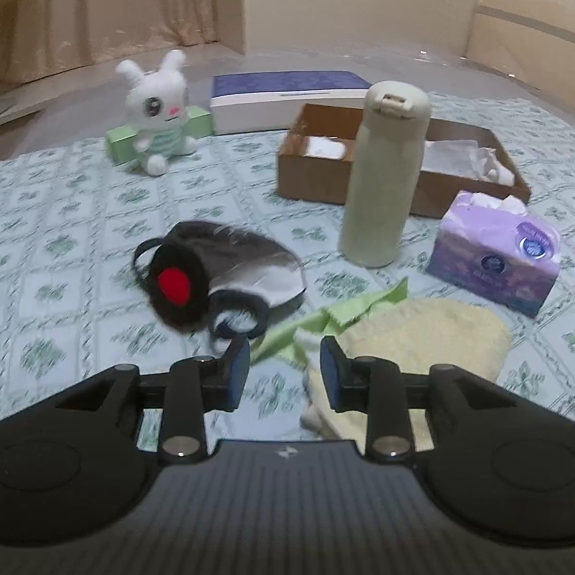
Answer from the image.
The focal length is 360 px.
<question>What's the grasp width for the cream thermos bottle (inches)?</question>
<answer>2.5</answer>
<question>Which is further off, the white plush rabbit or the green box located at (121, 150)?</question>
<answer>green box</answer>
